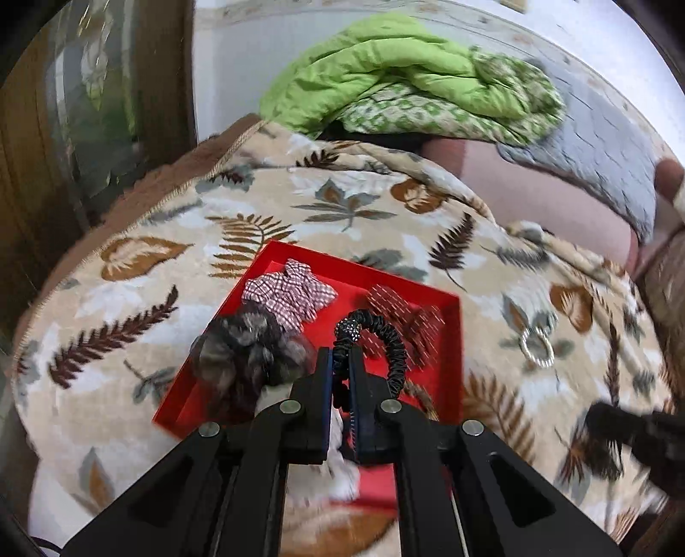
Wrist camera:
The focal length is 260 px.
Which is the more faraway one, the point at x=236, y=187 or the point at x=278, y=450? point at x=236, y=187
How far is the point at x=272, y=242 from where the picture was taken? Measure in m. Roughly is fine. Leave out the unit. 0.30
What is the direct line distance between the point at x=328, y=88 and the point at x=502, y=122? Measure in m. Roughly is fine. Leave out the unit. 0.41
Checking: how far is the point at x=227, y=307 from my camera right now? Measure in m. Roughly is fine. Leave out the unit. 0.24
I need to know which is nearer the camera, the point at x=486, y=380 or the point at x=328, y=88. point at x=486, y=380
Give the depth of the point at x=502, y=122 relative to the camera. Measure in m. Roughly is fine. Leave out the unit. 0.43
need distance the point at x=236, y=187 to the point at x=278, y=450
Measure in m. Roughly is fine. Leave out the unit. 0.49
Q: distance between the point at x=486, y=380 and the point at x=227, y=307? Measure in m. Roughly is fine. Leave out the unit. 0.28
